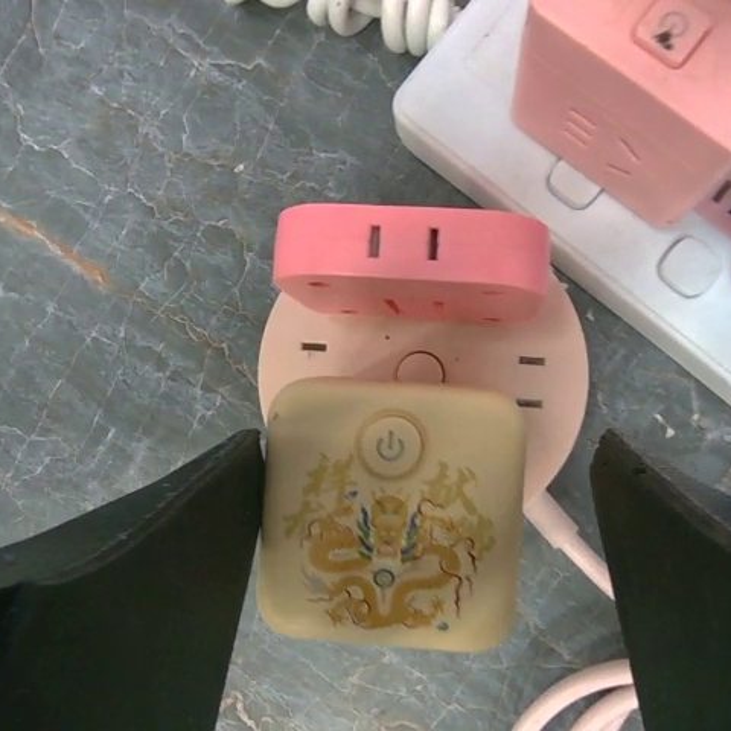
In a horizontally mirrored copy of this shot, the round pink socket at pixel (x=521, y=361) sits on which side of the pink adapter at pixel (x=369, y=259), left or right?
left
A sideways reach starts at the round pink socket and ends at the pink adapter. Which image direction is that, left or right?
left
